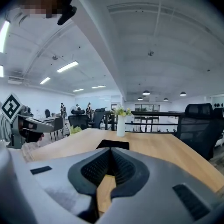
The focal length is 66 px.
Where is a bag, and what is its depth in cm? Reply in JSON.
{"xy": [113, 144], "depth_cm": 52.0}
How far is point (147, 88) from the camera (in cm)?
507.4
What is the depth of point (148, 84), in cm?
460.7
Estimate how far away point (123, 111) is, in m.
0.674
